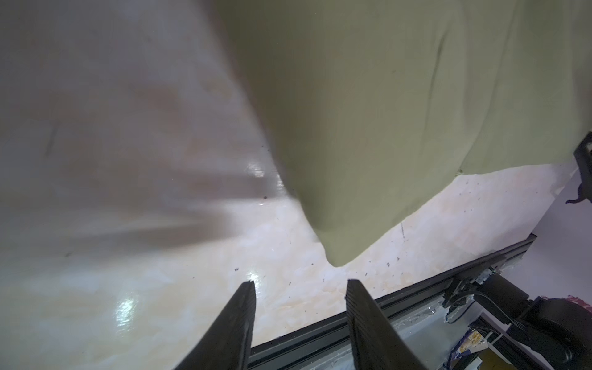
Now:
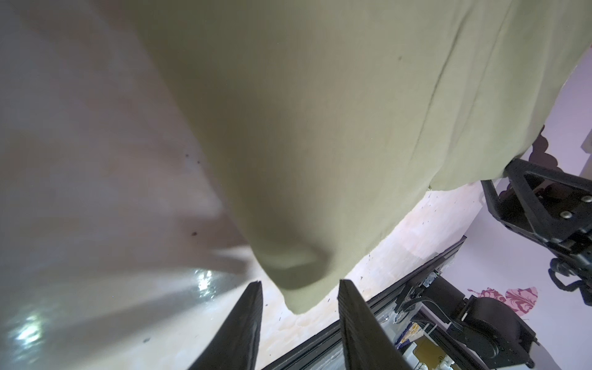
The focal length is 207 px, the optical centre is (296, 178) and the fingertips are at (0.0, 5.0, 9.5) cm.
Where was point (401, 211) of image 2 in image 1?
[428, 191]
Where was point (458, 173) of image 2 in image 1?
[493, 156]
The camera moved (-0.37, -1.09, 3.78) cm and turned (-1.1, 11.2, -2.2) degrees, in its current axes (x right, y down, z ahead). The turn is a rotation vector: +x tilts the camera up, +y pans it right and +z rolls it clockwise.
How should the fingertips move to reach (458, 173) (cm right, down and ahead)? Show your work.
Same point in image 1: (493, 156)
Lens distortion: small
With the camera's turn undone = (493, 156) rotated by (1.1, -11.2, 2.2) degrees = (428, 161)
Parallax in x = 428 - 458 = -30 px
Pixels from centre = 428 - 296 = 132 px
Depth = (focal length * move right - pixels from centre * move ahead) / parallax = (207 * (-0.37) - 132 * 3.78) / (-30) = (-76.59 - 498.96) / (-30) = -575.55 / (-30) = 19.2 cm
Right of the camera = (x - centre x) * depth / focal length = (458 - 296) * 19.2 / 207 = 15.0 cm
Down from the camera = (y - centre y) * depth / focal length = (173 - 178) * 19.2 / 207 = -0.5 cm
From the fingertips = (right, down, depth) - fingertips = (15.0, -0.5, 19.2) - (0.0, 5.0, 9.5) = (15.0, -5.5, 9.7) cm
If I closed now, would that point be between the fingertips? no
